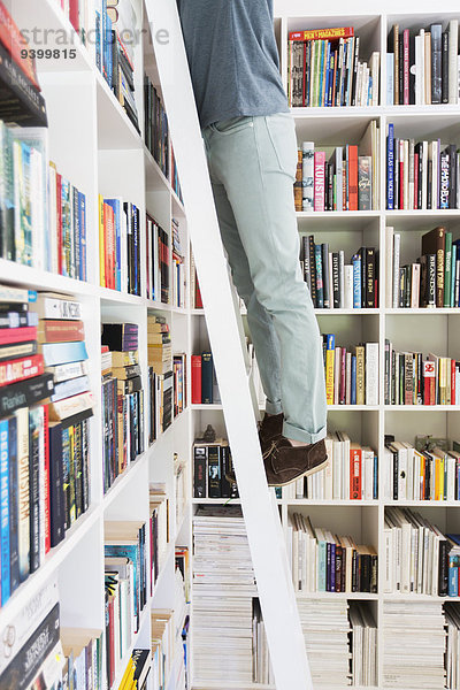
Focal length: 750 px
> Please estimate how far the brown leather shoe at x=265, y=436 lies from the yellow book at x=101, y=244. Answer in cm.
approximately 63.5 cm
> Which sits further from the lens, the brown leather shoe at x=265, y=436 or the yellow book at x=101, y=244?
the brown leather shoe
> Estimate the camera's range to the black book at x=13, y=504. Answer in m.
approximately 1.156 m
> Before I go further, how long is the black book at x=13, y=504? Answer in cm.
approximately 26.9 cm
